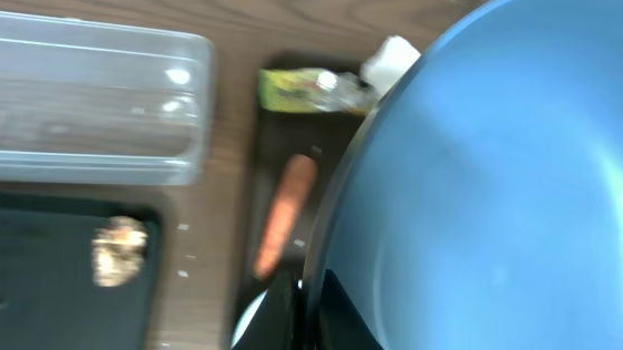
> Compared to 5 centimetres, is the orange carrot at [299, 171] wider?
Nope.
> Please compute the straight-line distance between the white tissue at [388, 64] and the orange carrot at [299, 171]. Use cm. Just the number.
19.2
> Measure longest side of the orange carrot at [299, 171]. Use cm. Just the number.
13.4
